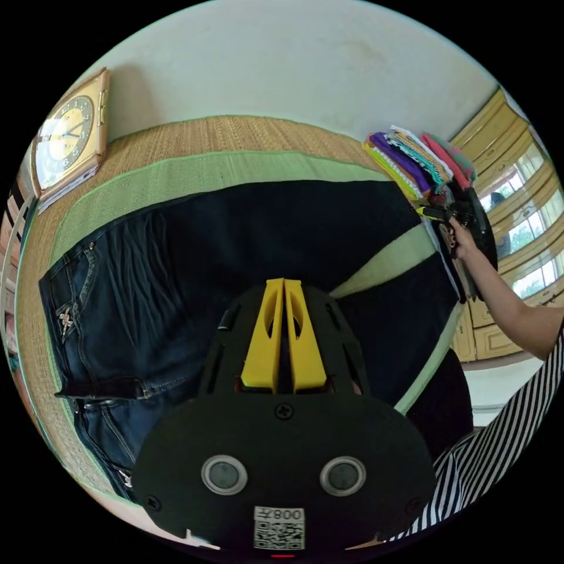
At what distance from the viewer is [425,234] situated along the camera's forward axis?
0.428m

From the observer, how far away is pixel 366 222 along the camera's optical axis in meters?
0.309

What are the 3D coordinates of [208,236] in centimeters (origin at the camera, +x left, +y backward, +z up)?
(9.9, -19.3, 6.5)

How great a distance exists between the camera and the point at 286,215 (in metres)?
0.242

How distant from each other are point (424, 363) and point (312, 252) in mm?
325

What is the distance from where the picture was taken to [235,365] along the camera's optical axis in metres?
0.066

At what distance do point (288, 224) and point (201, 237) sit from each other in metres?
0.126

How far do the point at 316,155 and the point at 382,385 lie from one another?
20.66 inches

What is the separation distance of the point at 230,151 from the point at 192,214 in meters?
0.203

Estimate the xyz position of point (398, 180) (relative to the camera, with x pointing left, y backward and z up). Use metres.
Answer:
(-0.454, -0.487, 0.431)

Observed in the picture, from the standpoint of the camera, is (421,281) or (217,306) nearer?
(217,306)

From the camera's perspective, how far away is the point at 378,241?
11.98 inches

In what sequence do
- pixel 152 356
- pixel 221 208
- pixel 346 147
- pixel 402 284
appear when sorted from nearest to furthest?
pixel 152 356 < pixel 221 208 < pixel 402 284 < pixel 346 147

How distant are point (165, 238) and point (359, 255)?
0.299m

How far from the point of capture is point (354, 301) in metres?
0.236

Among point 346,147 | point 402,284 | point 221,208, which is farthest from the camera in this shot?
point 346,147

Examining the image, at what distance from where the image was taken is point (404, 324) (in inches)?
9.97

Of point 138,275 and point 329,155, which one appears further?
point 329,155

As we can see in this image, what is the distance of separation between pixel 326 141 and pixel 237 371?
2.128 ft

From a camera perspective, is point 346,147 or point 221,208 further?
point 346,147

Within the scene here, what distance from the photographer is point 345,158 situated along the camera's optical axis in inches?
15.86

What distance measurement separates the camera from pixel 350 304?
231 mm

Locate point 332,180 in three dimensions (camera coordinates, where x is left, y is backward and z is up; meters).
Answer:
(-0.107, -0.327, 0.246)
